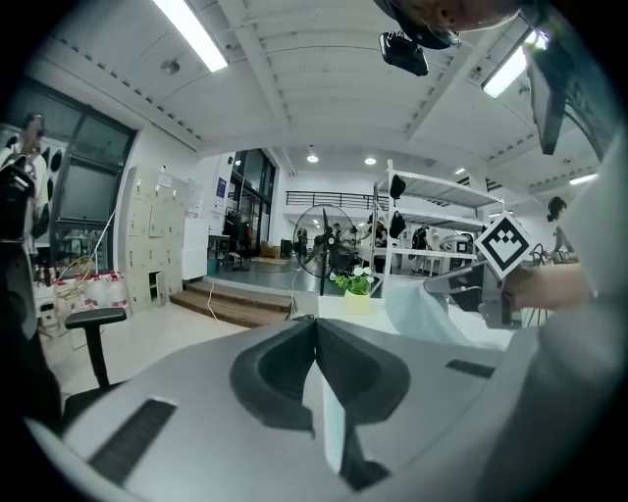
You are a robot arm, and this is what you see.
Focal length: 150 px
[request] From where the camera stands, is pixel 310,215 or pixel 293,276 closer?
[reply] Pixel 310,215, by the look of it.
[request] how far away is pixel 223,271 from the camera in this shot
[reply] Estimated at 2.84 meters.
[request] In this picture, how far from the camera is pixel 261,274?
[reply] It's about 3.04 meters away.
